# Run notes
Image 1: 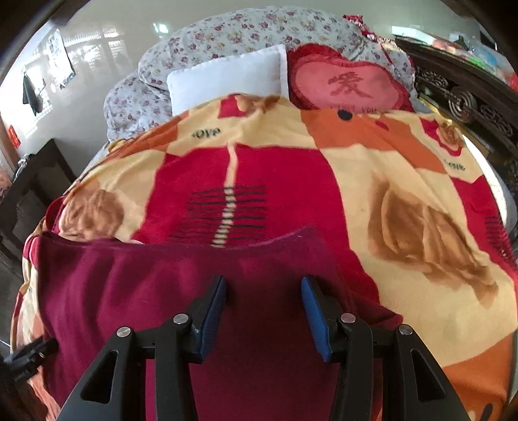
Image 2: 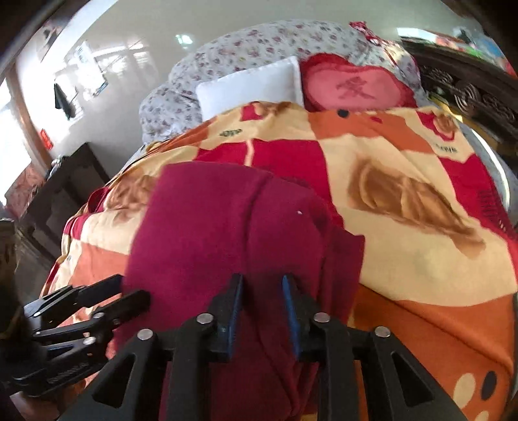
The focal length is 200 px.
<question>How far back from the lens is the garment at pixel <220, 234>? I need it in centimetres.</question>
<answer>13.3 centimeters</answer>
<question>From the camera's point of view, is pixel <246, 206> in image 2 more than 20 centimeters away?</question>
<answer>No</answer>
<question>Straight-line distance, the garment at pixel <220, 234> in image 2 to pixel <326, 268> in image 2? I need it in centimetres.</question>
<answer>7.8 centimeters</answer>
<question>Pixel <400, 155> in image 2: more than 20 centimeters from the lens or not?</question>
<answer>Yes</answer>
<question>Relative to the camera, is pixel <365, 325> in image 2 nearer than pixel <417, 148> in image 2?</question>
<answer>Yes</answer>
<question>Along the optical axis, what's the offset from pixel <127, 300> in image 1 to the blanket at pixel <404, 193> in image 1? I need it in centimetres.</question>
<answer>8.2 centimeters</answer>
